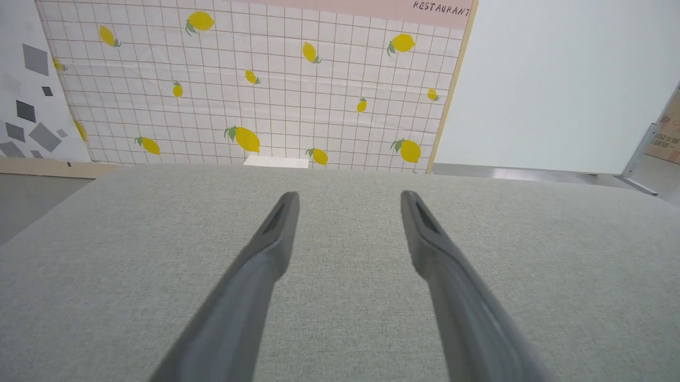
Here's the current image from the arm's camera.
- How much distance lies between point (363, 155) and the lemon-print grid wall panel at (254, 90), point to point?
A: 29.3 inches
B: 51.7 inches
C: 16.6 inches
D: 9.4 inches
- C
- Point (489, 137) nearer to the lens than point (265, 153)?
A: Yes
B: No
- B
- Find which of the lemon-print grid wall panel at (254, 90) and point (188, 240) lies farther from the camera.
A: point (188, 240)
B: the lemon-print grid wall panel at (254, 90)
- B
